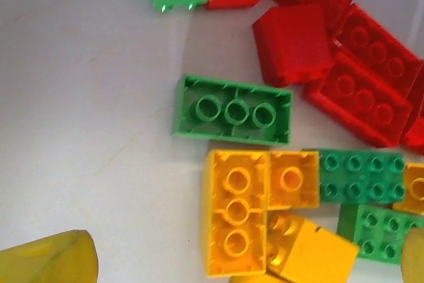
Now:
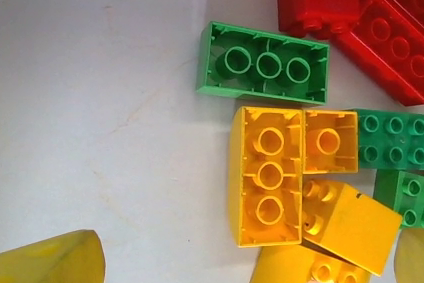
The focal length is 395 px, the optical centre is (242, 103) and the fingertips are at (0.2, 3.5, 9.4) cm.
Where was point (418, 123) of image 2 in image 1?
[376, 160]
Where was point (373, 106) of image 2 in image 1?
[335, 146]
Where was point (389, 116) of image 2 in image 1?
[349, 155]
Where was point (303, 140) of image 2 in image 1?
[268, 179]
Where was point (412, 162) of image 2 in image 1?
[370, 196]
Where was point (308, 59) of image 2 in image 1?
[274, 105]
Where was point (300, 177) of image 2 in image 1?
[265, 212]
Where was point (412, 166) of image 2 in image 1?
[371, 200]
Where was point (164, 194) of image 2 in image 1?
[142, 228]
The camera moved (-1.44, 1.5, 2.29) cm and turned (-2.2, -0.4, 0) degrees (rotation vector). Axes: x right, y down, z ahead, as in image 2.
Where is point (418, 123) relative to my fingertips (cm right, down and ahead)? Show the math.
In image 1: (376, 160)
Lens distortion: small
Without the rotation = (376, 160) rotated by (2.2, 0.4, 0) degrees = (378, 145)
Shift in x = 378 - 418 = -40 px
Pixels from centre = 378 - 242 = 136 px
Depth = (focal length · move right - pixels from centre · move ahead) / shift = (395 · (-1.44) - 136 · 2.29) / (-40) = (-568.8 - 311.44) / (-40) = -880.24 / (-40) = 22.0 cm
Right of the camera = (x - centre x) · depth / focal length = (418 - 242) · 22.0 / 395 = 9.8 cm
Down from the camera = (y - centre y) · depth / focal length = (123 - 103) · 22.0 / 395 = 1.1 cm
Offset = (right, down, depth) - fingertips = (9.8, 1.1, 22.0) - (0.2, 3.5, 9.4) = (9.6, -2.4, 12.6) cm
Would the fingertips close on that exact spot? no
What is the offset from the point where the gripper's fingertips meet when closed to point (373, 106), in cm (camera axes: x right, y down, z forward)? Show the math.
In image 1: (335, 146)
Lens distortion: small
Without the rotation = (335, 146) rotated by (2.2, 0.4, 0) degrees = (338, 131)
Shift in x = 338 - 373 = -35 px
Pixels from centre = 338 - 242 = 96 px
Depth = (focal length · move right - pixels from centre · move ahead) / shift = (395 · (-1.44) - 96 · 2.29) / (-35) = (-568.8 - 219.84) / (-35) = -788.64 / (-35) = 22.5 cm
Right of the camera = (x - centre x) · depth / focal length = (373 - 242) · 22.5 / 395 = 7.5 cm
Down from the camera = (y - centre y) · depth / focal length = (106 - 103) · 22.5 / 395 = 0.2 cm
Offset = (right, down, depth) - fingertips = (7.5, 0.2, 22.5) - (0.2, 3.5, 9.4) = (7.3, -3.3, 13.1) cm
Would the fingertips close on that exact spot? no
